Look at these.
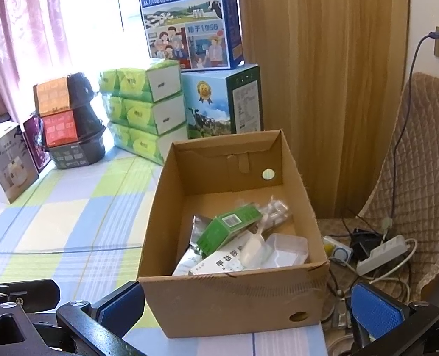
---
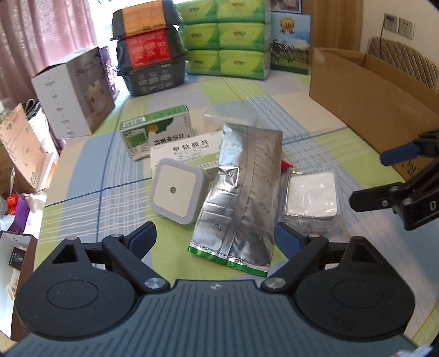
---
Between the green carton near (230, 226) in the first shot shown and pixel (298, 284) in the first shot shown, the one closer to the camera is pixel (298, 284) in the first shot shown.
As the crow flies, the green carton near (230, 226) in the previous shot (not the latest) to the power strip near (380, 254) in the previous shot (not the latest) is 53 centimeters.
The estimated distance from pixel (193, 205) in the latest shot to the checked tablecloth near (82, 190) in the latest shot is 21 centimeters.
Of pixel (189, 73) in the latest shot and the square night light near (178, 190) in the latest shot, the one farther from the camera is pixel (189, 73) in the latest shot.
